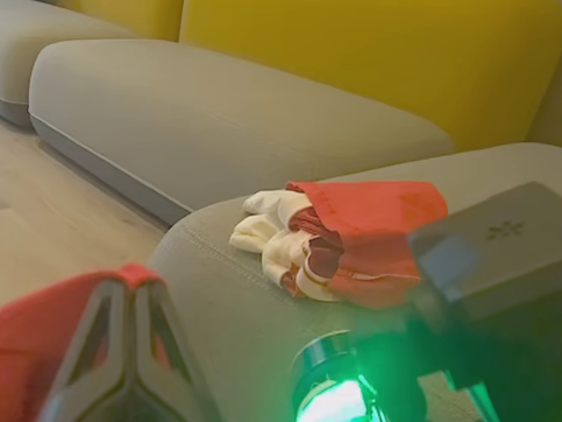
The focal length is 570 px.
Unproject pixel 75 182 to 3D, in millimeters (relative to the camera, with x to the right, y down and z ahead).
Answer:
(-603, -87, 1593)

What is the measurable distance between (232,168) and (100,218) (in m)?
0.436

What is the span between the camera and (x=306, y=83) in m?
1.558

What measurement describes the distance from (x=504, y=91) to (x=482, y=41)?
0.146 m

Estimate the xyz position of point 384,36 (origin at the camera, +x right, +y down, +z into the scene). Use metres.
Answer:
(0.268, -0.475, 1.665)

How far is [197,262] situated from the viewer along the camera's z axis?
685mm

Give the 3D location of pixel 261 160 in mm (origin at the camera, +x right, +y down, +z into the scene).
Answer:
(-44, -101, 1155)

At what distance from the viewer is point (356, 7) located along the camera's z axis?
1.704m

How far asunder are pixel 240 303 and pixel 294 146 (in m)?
0.554

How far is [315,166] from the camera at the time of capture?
112.7 centimetres

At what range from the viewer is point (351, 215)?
1.993 feet

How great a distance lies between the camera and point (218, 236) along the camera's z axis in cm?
69.2

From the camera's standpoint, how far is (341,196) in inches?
25.32

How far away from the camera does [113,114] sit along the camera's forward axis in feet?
4.761

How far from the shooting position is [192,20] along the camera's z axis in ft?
6.781
